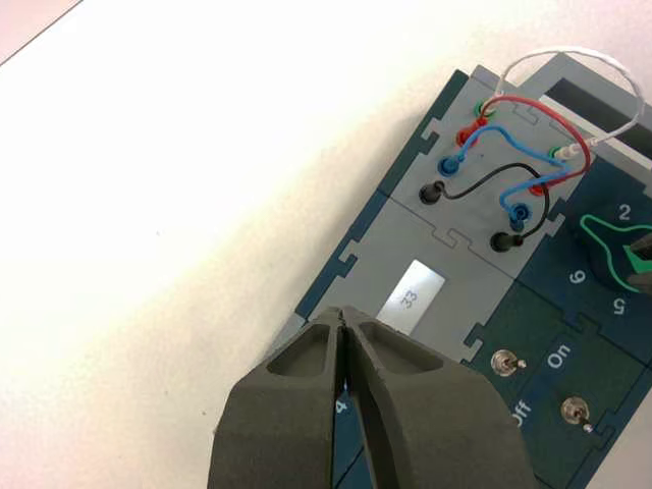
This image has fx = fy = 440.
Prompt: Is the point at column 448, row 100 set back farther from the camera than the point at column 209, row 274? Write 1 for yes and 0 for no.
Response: 0

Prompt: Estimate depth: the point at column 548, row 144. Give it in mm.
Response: 303mm

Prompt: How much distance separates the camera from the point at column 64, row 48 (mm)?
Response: 413mm

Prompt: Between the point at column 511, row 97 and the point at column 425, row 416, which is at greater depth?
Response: the point at column 511, row 97

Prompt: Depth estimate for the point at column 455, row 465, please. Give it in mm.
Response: 70mm

